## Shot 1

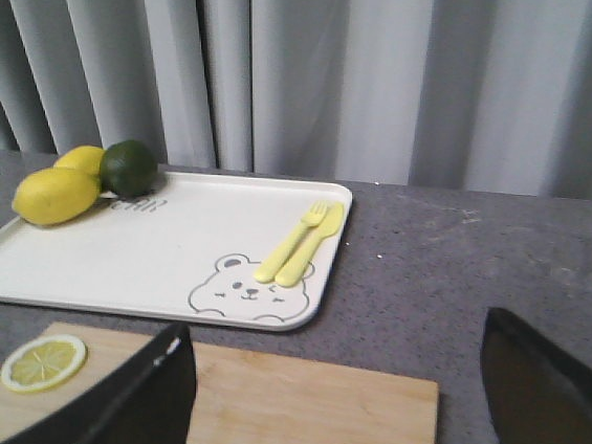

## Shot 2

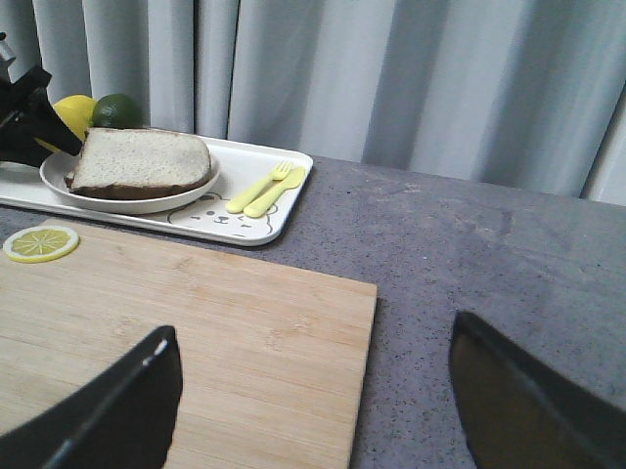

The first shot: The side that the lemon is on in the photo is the left.
